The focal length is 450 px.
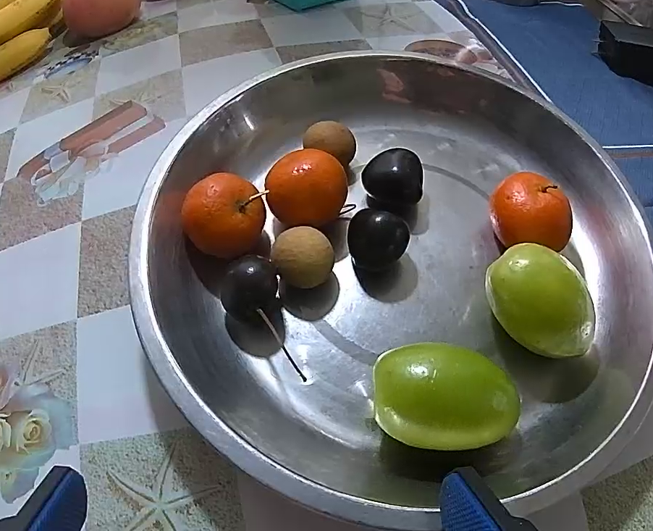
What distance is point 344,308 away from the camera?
185 millimetres

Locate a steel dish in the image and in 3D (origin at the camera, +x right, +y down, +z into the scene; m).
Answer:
(624,224), at (0.145, -0.026, 0.180)

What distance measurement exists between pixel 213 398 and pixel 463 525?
0.09 meters

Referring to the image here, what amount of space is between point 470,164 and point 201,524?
0.21 meters

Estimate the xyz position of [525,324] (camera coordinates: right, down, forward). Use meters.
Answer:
(0.076, 0.019, 0.156)

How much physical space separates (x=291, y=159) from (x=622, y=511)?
209mm

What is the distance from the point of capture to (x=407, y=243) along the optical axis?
0.18m

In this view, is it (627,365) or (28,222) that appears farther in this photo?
(28,222)

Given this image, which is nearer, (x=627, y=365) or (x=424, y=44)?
(x=627, y=365)

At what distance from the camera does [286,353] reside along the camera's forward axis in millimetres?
175

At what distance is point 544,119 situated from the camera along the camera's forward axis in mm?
214

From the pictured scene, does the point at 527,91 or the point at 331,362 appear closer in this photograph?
the point at 331,362

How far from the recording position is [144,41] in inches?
12.47

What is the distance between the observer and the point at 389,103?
24.1 centimetres

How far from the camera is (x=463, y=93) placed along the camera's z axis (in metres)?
0.23

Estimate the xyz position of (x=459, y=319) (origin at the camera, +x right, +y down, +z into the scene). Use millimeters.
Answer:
(57, 21, 183)

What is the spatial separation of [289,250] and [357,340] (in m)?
0.05

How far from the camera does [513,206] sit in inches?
7.08
